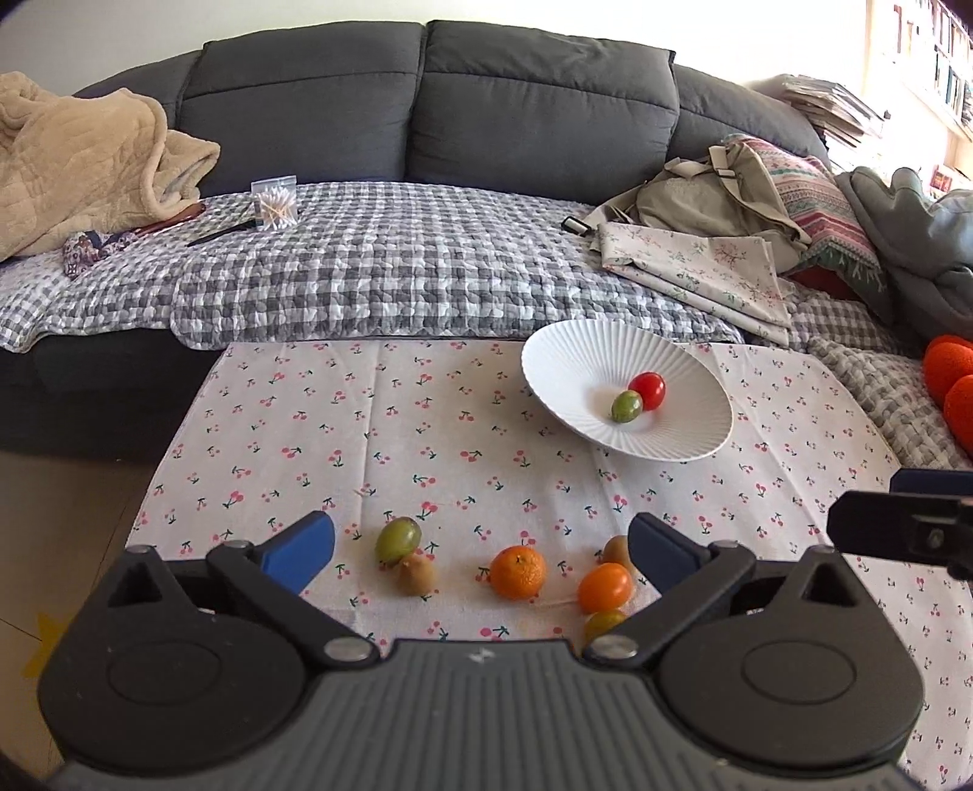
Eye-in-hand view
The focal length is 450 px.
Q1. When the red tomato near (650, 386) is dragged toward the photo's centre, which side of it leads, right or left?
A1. left

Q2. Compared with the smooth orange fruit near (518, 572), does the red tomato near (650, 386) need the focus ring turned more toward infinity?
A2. yes

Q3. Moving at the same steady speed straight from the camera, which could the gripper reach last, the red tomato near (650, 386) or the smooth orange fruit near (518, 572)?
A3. the red tomato

